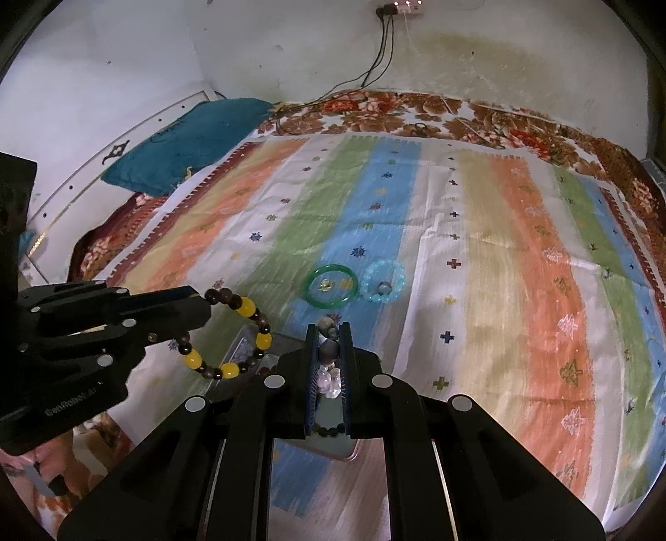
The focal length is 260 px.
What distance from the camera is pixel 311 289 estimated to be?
13.66 inches

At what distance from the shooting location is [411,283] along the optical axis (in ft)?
1.061

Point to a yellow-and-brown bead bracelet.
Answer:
(233, 333)

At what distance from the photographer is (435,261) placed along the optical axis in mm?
337

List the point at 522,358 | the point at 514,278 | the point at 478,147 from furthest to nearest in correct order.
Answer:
the point at 478,147
the point at 514,278
the point at 522,358

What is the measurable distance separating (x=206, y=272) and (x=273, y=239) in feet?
0.418

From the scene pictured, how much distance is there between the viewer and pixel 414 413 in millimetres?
64

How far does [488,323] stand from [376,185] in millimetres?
341

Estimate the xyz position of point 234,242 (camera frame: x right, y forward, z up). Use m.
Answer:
(-0.175, 0.433, 0.052)

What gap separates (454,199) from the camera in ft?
1.398

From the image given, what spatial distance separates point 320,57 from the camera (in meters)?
0.742

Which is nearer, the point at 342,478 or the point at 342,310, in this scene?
the point at 342,478

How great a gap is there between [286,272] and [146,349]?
0.251 metres

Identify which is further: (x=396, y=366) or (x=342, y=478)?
(x=396, y=366)

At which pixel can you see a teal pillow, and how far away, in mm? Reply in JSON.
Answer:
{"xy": [187, 141], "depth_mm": 677}

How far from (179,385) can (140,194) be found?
755mm

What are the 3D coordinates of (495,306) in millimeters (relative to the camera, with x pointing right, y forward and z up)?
(208, 277, -44)

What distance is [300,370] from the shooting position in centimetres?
8.5

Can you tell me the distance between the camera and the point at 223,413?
66 mm
